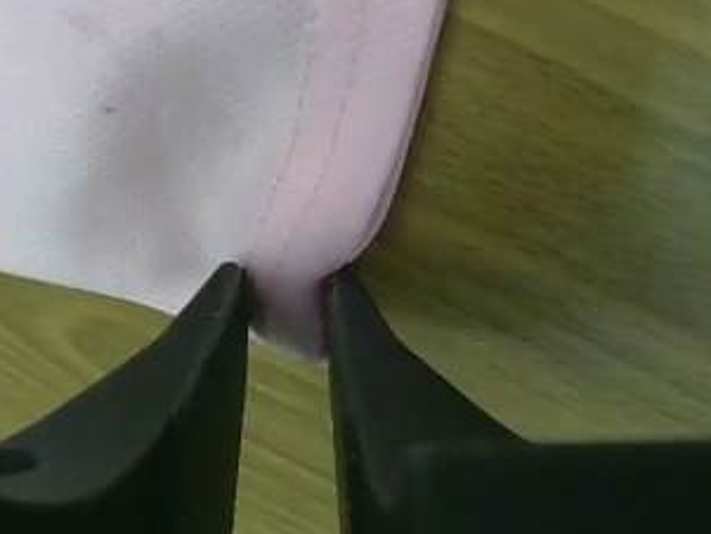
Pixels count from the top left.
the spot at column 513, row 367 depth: 0.15 m.
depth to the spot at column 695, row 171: 0.13 m.
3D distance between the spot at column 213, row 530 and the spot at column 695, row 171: 0.08 m.
